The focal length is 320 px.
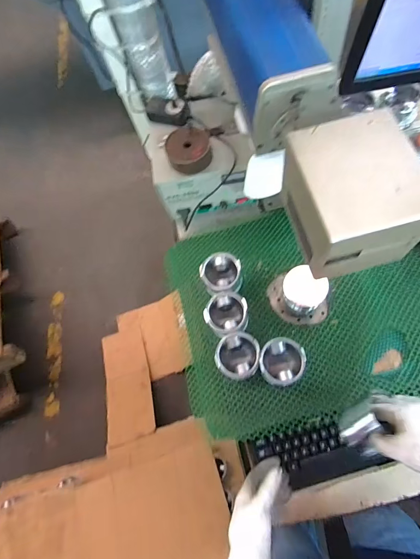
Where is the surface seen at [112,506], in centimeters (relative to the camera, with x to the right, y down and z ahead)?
(-30.8, 73.3, 109.1)

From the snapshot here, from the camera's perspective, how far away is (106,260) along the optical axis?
194.0cm

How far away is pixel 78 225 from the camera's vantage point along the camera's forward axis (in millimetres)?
1965

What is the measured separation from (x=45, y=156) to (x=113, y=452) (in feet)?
5.695

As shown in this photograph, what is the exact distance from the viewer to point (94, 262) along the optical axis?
1.928m

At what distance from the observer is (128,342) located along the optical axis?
1475 millimetres

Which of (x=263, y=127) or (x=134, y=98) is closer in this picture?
(x=263, y=127)

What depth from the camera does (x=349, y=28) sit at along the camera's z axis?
423 mm

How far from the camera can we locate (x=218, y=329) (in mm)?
584

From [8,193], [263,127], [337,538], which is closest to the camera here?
[263,127]

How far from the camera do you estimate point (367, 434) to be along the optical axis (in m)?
0.480

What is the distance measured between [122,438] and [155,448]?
158mm

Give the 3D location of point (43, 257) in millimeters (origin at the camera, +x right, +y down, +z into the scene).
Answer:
(-925, -134, 1863)

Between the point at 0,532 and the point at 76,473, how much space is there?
26.0 centimetres

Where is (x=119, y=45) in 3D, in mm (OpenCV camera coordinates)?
(-174, -459, 618)

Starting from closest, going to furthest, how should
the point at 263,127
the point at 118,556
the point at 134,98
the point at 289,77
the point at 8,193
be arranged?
the point at 289,77 → the point at 263,127 → the point at 134,98 → the point at 118,556 → the point at 8,193

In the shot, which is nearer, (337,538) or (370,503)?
(337,538)

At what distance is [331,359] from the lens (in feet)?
1.970

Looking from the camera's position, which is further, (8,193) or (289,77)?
(8,193)

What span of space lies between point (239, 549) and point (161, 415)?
94.3 centimetres

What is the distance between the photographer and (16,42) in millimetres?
2022

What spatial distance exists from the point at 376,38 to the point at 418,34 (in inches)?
2.45

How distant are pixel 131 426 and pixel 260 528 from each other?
37.59 inches
